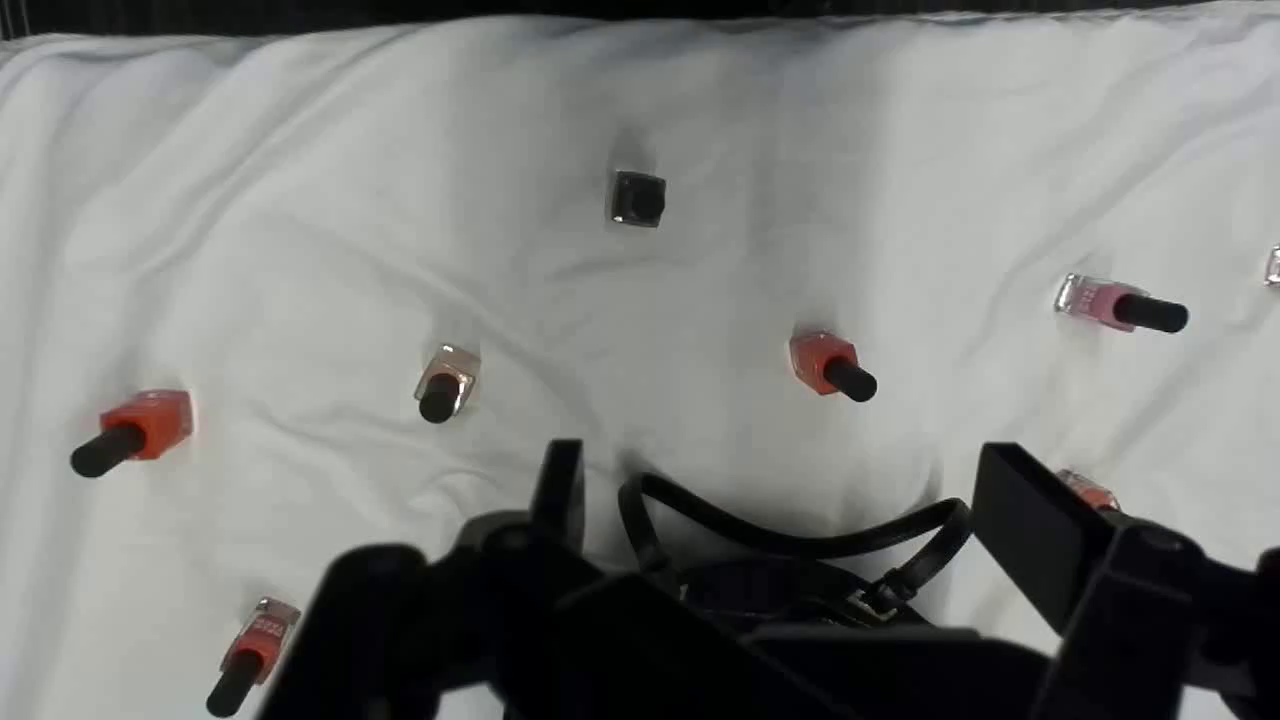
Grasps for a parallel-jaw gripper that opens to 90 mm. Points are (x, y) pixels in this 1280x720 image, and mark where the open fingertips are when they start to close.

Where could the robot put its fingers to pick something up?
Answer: [[597, 510], [686, 528]]

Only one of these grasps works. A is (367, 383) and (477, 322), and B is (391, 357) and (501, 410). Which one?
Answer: B

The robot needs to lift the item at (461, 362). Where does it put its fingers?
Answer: [[412, 368], [481, 398]]

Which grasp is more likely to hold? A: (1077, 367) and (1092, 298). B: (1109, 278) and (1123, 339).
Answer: B

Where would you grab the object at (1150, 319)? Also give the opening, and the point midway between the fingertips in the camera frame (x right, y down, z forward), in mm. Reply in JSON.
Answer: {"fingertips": [[1115, 339], [1132, 269]], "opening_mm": 45, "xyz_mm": [305, -38, 467]}

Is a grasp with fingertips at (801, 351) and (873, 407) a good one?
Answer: Yes

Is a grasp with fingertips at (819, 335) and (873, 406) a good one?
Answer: Yes

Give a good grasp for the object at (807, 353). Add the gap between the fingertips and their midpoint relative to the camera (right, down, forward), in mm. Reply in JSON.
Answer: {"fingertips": [[837, 333], [844, 413]], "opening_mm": 50, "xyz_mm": [117, 6, 435]}

